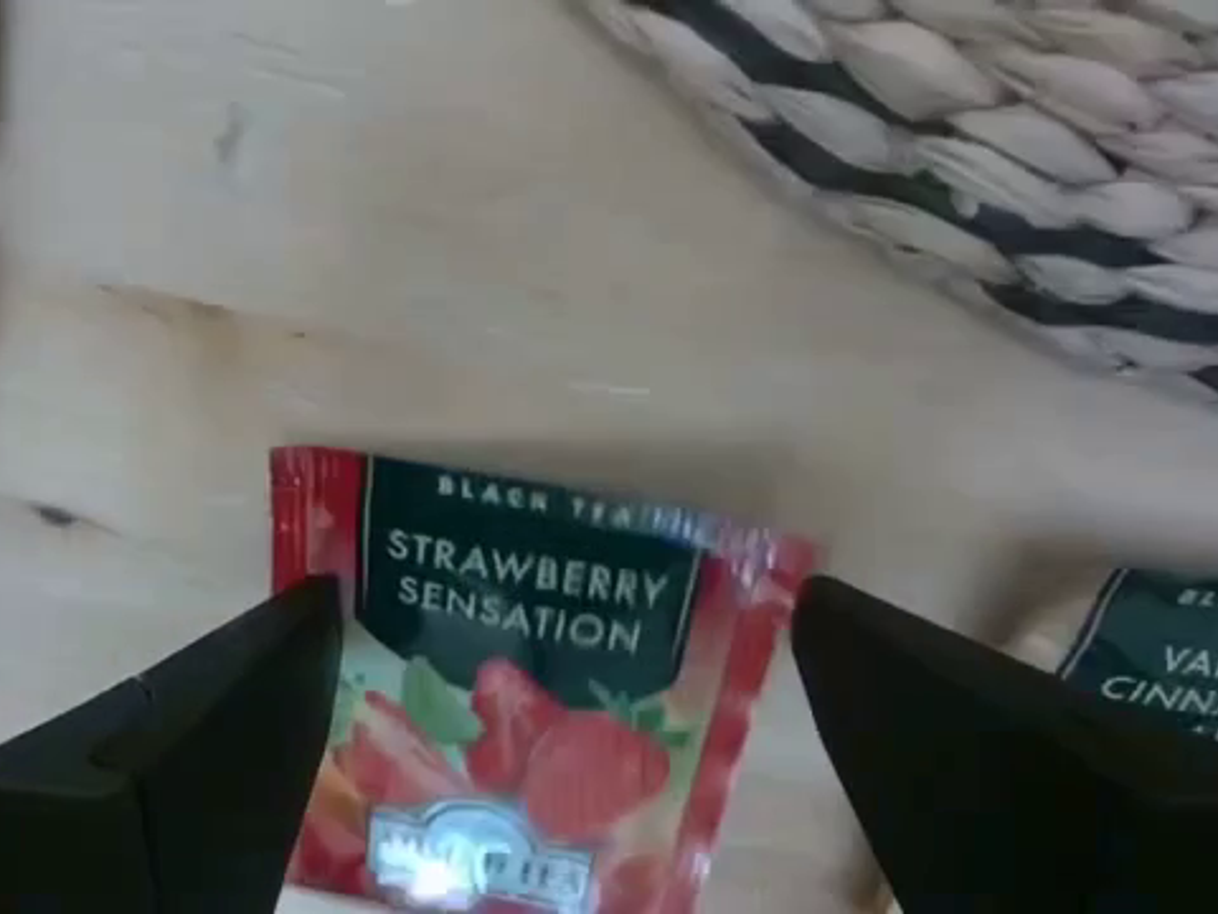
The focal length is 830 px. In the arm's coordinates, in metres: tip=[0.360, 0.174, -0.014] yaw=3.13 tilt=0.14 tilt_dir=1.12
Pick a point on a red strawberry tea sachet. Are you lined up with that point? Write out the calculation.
Red strawberry tea sachet: pixel (569, 613)
Going straight down, the gripper lands at: (569, 603)
Error right in the picture ≈ 0.000 m
Error up in the picture ≈ 0.006 m
Picture right, in the arm's axes = (cos(yaw), sin(yaw)) = (cos(3.13), sin(3.13)) = (-1.000, 0.012)
Picture up, in the arm's axes = (-sin(yaw), cos(yaw)) = (-0.012, -1.000)
Move = error right * picture right + error up * picture up = 0.000 * (-1.000, 0.012) + 0.006 * (-0.012, -1.000) = (0.000, -0.006) m
New position = tip + move = (0.360, 0.174) + (0.000, -0.006) = (0.360, 0.168) m
Distance to move = sqrt(0.000^2 + (-0.006)^2) = 0.006 m
Lined up (within 0.02 m)? 0.006 < 0.02, so yes
